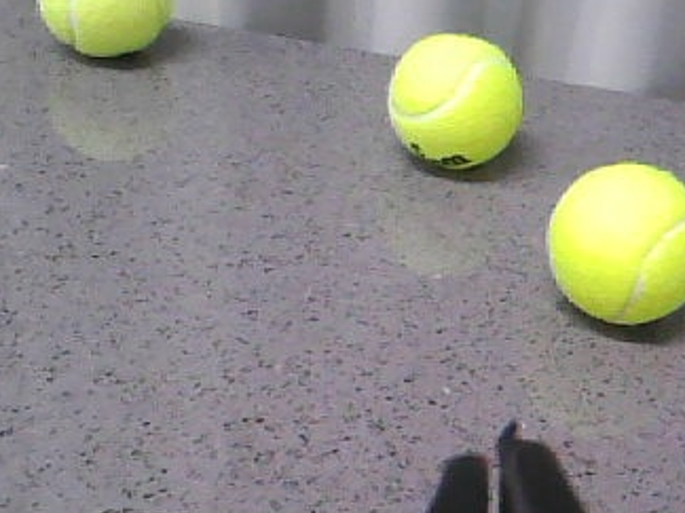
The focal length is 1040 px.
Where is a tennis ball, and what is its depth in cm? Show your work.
Pixel: (631, 239)
Edge pixels: (631, 163), (631, 324)
Size in the image = 324 - 163 = 161 px
Actual size ≈ 6.4 cm
Distance = focal length × actual size / size in the image = 1040 × 6.4 / 161 = 41.3 cm
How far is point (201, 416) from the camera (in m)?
0.358
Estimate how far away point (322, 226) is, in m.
0.471
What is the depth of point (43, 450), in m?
0.335
